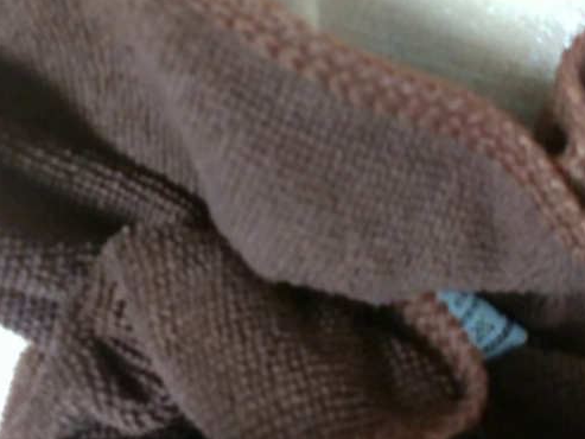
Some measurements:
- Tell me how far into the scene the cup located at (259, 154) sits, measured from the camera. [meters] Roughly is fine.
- I can't find the cup in this picture.
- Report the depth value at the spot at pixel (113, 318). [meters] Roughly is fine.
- Around 0.08 metres
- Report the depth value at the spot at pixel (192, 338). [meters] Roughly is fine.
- Around 0.08 metres
